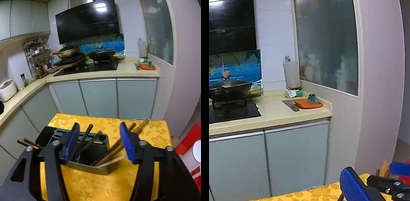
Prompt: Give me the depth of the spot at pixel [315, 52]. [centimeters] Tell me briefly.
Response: Maybe 115.3 cm.

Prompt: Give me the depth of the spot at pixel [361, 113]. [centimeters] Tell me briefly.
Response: Maybe 77.2 cm.

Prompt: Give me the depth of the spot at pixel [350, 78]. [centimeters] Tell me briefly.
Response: Maybe 82.9 cm.

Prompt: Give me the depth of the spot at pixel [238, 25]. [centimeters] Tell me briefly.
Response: Maybe 109.3 cm.

